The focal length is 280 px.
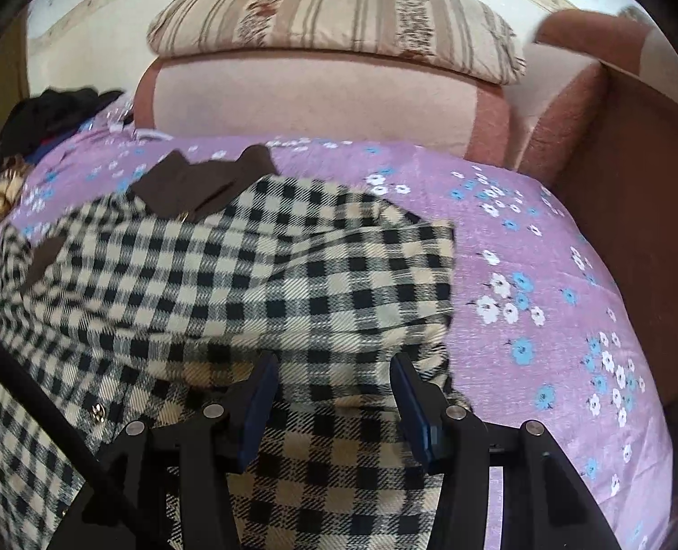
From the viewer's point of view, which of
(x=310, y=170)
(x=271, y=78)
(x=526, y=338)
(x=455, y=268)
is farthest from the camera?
(x=271, y=78)

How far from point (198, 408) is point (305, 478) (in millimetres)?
75

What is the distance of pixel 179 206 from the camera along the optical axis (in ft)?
0.79

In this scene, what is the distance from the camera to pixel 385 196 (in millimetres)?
305

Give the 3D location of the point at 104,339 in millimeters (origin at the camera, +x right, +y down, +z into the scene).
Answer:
(-154, 41, 130)

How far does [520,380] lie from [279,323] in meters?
0.18

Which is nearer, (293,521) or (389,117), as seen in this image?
(293,521)

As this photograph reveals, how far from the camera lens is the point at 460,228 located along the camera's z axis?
278 millimetres

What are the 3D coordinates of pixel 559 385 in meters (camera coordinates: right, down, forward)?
(0.182, 0.088, 0.160)

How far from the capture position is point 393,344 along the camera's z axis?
15.6 cm

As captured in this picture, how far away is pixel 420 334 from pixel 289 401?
0.281 ft

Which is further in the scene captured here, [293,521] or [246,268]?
[246,268]

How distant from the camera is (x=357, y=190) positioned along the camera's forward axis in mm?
261

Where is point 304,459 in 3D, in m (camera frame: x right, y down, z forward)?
(-0.018, 0.099, 0.124)

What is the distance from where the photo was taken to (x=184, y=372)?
0.442ft

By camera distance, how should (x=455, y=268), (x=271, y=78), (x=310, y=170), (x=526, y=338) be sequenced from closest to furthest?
(x=526, y=338) < (x=455, y=268) < (x=310, y=170) < (x=271, y=78)

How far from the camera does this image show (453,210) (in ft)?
0.98

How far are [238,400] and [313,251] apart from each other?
0.459 ft

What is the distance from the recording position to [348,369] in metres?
0.15

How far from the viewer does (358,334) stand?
0.16 m

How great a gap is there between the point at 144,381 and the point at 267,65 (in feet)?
1.62

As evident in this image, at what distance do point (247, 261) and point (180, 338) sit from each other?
0.268ft

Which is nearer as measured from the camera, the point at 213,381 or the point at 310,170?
the point at 213,381
